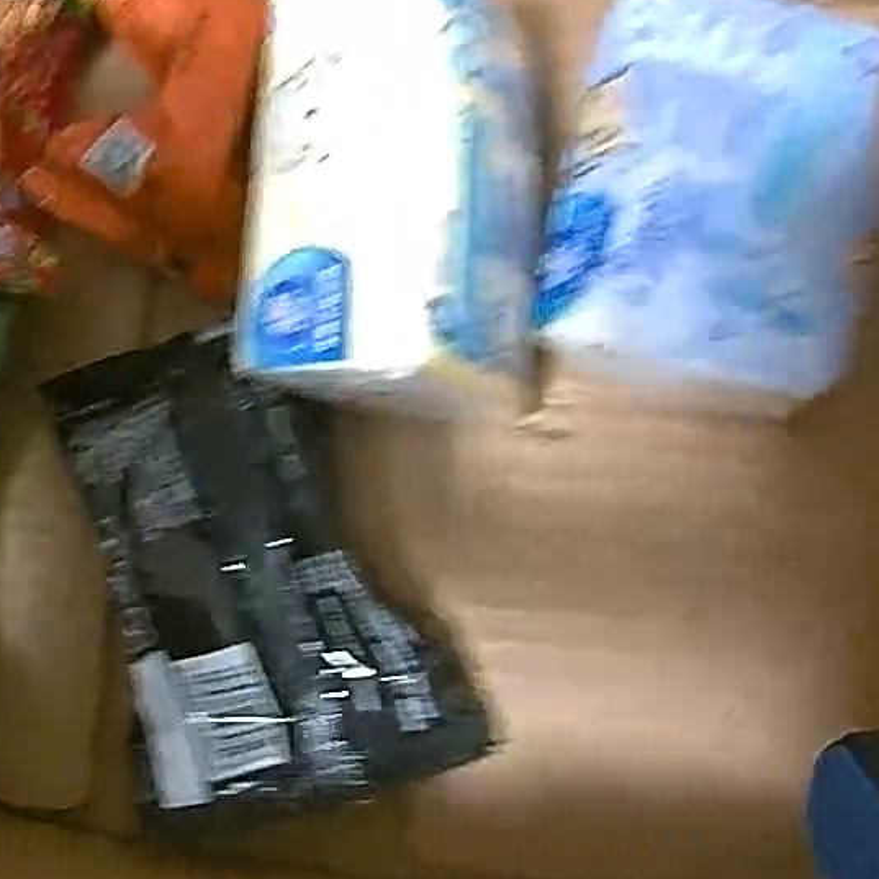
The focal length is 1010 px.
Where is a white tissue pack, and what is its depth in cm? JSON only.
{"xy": [380, 174], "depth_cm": 18.8}
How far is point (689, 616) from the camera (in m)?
0.227
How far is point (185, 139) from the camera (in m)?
0.219
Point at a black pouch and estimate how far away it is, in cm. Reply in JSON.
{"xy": [257, 583], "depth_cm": 22.7}
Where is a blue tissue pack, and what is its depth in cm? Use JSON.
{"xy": [707, 190], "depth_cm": 20.1}
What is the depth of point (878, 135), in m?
0.207
